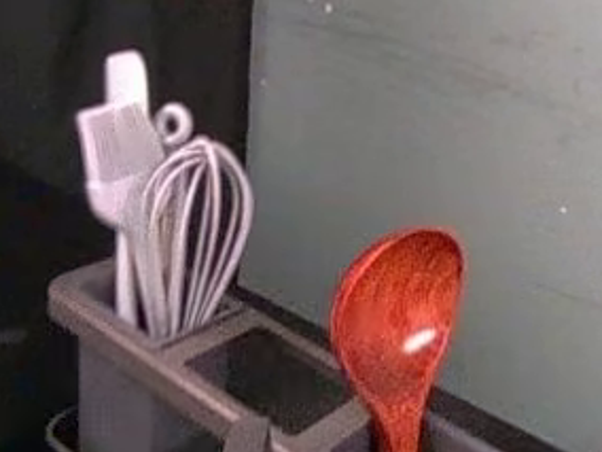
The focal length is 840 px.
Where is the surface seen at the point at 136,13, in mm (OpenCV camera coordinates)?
(-188, -245, 961)

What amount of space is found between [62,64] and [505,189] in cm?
50.6

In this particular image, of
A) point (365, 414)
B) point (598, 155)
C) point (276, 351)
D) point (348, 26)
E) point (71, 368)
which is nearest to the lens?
point (365, 414)

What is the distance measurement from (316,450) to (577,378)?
2.127 feet

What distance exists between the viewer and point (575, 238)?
2.742 feet

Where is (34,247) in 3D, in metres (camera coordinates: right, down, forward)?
(-0.229, 0.016, 0.754)

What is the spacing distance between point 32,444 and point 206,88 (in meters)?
0.565

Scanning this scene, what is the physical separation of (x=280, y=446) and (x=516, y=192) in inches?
23.98

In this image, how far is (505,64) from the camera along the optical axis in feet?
2.708

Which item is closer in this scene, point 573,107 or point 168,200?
point 168,200

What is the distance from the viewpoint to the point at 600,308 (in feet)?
2.759

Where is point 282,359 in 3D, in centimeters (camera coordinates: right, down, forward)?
(-0.7, 5.7, 37.3)

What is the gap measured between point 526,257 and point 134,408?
1.924 feet

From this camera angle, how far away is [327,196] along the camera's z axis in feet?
3.365

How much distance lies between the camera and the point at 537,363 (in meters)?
0.909

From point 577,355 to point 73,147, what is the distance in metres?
0.612

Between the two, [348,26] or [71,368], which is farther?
[348,26]

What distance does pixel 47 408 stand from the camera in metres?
0.563

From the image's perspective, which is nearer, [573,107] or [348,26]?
[573,107]

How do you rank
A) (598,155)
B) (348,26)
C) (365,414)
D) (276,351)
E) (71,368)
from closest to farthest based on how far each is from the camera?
(365,414) → (276,351) → (71,368) → (598,155) → (348,26)

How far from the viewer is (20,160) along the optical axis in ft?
3.158

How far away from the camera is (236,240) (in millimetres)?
369

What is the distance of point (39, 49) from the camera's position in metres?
0.918
